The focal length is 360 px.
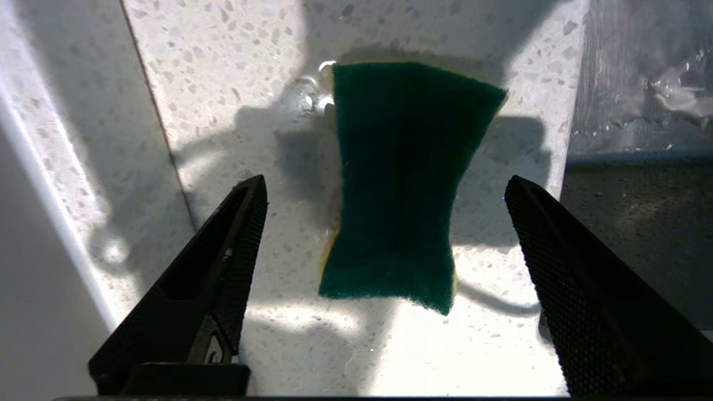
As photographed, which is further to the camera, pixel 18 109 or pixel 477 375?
pixel 477 375

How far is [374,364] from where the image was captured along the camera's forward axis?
196 millimetres

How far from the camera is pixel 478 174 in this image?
146mm

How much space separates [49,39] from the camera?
0.346 ft

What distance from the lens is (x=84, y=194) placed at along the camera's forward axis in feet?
0.384

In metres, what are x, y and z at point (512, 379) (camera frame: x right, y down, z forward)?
(0.082, 0.092, 0.190)

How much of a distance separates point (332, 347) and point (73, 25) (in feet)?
0.569

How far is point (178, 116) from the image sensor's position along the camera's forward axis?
0.150 meters

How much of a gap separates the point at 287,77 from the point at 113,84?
2.40 inches

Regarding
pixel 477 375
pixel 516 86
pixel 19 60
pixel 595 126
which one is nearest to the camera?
pixel 19 60

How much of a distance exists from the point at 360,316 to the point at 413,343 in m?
0.031

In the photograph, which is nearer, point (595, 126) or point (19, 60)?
point (19, 60)

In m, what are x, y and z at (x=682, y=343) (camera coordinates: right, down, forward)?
(0.061, 0.026, 0.067)

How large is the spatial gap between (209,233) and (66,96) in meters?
0.066

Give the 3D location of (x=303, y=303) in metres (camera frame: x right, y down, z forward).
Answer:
(-0.027, 0.049, 0.184)

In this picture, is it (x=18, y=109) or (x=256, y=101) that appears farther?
(x=256, y=101)

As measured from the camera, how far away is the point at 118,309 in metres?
0.136

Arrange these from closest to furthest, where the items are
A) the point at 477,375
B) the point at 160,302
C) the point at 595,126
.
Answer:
1. the point at 160,302
2. the point at 477,375
3. the point at 595,126

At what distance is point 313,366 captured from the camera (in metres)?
0.201

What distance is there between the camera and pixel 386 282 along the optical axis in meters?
0.162

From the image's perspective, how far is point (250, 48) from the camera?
0.447 ft

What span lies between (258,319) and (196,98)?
114 millimetres

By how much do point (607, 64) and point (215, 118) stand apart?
1.063 feet
